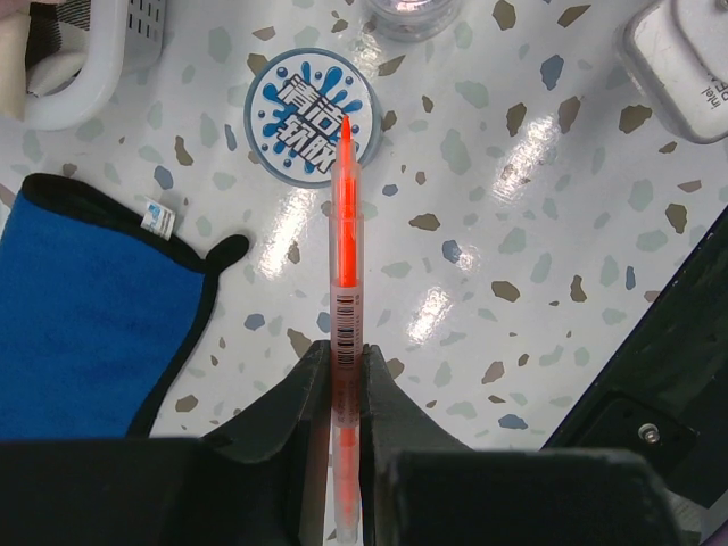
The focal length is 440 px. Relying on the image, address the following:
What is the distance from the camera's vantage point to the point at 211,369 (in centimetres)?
33.1

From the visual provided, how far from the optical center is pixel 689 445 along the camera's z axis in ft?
1.027

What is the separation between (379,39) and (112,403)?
1.055ft

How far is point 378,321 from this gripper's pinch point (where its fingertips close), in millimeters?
163

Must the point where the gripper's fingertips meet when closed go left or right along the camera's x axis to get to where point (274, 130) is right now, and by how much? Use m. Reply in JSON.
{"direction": "left", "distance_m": 0.038}

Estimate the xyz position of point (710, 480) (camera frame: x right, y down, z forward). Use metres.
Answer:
(0.247, 0.148, 0.319)

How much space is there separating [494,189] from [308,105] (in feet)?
0.431

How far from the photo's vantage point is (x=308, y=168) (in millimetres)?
215

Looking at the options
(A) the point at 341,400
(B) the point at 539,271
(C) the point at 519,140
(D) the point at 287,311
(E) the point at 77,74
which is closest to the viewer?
(A) the point at 341,400

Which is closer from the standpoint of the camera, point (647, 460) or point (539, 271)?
point (539, 271)

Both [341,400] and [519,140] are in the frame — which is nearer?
[341,400]

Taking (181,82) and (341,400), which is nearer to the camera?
(341,400)

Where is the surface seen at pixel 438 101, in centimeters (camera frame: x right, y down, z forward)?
(4.1, -10.5, 26.7)

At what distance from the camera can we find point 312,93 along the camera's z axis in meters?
0.205

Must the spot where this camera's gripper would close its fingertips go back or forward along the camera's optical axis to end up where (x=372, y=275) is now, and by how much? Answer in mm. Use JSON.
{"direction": "forward", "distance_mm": 153}

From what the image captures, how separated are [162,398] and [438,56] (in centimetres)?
30.8

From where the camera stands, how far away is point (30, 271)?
30.0 centimetres

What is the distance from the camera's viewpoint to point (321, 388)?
0.102m

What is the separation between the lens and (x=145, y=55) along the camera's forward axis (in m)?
0.238

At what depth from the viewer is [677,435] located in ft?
1.023

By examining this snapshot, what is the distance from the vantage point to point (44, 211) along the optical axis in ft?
0.890

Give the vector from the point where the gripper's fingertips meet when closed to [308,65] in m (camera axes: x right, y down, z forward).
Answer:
(-0.020, -0.121, 0.053)

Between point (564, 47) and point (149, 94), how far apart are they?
0.832ft

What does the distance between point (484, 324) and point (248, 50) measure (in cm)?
23.1

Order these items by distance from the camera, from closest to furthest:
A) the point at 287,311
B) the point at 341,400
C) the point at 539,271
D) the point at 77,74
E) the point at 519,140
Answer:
the point at 341,400, the point at 77,74, the point at 519,140, the point at 539,271, the point at 287,311

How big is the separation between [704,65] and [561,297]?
202 mm

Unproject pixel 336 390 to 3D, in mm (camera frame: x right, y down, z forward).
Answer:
(-10, 33, 127)
